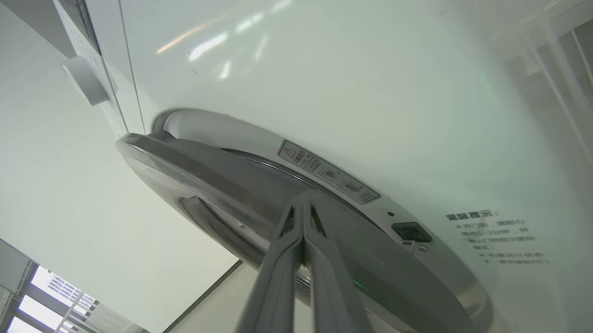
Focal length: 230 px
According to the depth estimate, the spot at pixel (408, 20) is 2.6 inches from the camera.
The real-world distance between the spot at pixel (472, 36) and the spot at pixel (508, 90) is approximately 0.8 inches.
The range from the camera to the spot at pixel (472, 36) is 2.4 inches.
